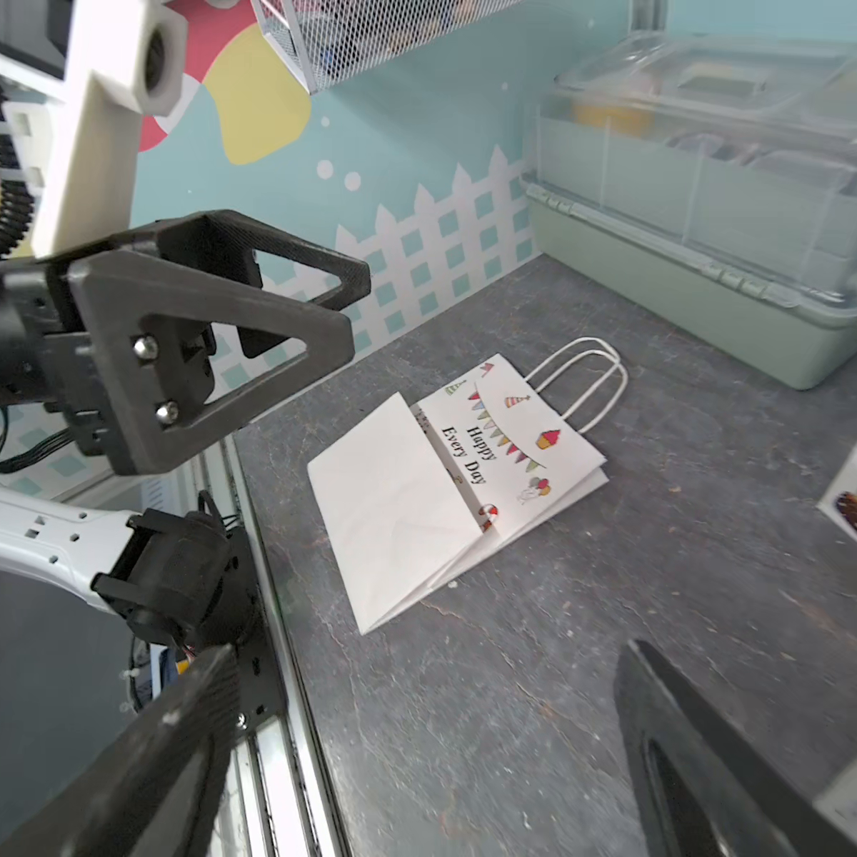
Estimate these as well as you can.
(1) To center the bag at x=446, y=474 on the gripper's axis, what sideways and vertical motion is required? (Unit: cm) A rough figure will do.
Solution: Move 2 cm right and 18 cm down.
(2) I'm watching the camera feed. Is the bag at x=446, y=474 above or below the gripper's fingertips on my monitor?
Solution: In the picture, the bag at x=446, y=474 is above the gripper's fingertips.
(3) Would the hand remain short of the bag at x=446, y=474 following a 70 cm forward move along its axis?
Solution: No
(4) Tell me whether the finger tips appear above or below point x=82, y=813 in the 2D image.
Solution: The finger tips appear above point x=82, y=813 in the 2D image.
